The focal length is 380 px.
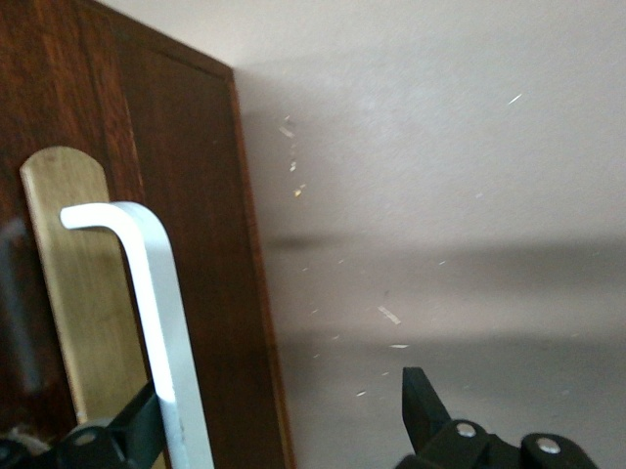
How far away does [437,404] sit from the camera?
0.394ft

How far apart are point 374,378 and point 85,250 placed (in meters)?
0.204

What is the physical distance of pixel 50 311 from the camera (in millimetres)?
128

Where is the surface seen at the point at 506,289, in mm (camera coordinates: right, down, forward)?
(115, 31, 228)

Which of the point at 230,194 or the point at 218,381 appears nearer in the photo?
the point at 218,381

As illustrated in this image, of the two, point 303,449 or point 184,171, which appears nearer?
point 184,171

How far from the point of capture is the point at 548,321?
0.730ft

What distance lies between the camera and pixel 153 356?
127 millimetres

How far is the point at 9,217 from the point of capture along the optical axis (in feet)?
0.394

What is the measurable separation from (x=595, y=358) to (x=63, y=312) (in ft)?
0.877

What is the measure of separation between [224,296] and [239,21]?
0.615 ft

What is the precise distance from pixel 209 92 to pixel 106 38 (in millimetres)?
81

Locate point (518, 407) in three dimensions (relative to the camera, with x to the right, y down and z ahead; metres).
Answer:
(0.128, 0.107, 0.237)

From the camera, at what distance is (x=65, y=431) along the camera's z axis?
12.8 centimetres

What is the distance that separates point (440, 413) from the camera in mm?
115

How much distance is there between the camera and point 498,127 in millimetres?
215

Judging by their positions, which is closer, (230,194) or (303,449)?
(230,194)

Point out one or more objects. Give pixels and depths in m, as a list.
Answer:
- white handle (157, 321): 0.125 m
- brass plate (72, 293): 0.132 m
